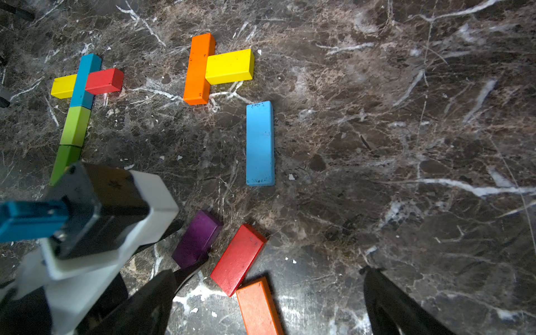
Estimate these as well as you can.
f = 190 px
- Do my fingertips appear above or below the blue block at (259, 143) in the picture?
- The fingertips appear below the blue block at (259, 143) in the picture.
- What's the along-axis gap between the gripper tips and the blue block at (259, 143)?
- About 131 mm along the axis.
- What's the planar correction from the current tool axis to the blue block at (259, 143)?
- Move the gripper 8 mm left and 23 mm up.
